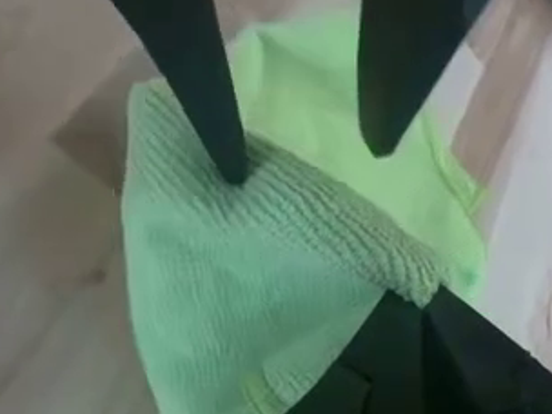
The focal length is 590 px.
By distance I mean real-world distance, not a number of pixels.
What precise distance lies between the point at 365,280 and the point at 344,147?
135 mm

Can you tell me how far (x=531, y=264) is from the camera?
0.30 meters

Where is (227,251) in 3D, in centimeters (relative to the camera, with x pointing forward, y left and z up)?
(12.3, 0.9, -0.9)

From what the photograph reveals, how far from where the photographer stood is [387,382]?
67mm

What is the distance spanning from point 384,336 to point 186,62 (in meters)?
0.05

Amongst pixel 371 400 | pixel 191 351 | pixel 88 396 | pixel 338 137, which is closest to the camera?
pixel 371 400

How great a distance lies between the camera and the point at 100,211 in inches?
7.32

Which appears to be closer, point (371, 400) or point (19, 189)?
point (371, 400)

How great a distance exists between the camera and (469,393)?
64mm

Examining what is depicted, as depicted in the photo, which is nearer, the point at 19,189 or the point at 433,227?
the point at 19,189

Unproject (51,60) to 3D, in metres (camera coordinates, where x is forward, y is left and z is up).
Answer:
(0.187, 0.067, 0.044)

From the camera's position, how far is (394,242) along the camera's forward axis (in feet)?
0.36

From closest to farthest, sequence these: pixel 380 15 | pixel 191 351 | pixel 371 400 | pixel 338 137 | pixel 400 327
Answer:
pixel 371 400 → pixel 400 327 → pixel 380 15 → pixel 191 351 → pixel 338 137

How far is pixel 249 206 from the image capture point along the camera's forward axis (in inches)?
4.67

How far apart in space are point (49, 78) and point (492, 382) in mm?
163

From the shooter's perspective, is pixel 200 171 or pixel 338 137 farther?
pixel 338 137

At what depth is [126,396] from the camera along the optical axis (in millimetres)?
179

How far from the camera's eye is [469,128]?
292mm

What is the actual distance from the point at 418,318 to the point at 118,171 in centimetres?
12.9

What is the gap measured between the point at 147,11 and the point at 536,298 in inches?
10.64

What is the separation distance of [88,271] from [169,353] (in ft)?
0.16

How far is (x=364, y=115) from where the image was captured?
0.13m

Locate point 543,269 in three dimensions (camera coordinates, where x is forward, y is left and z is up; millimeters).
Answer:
(303, -145, -34)
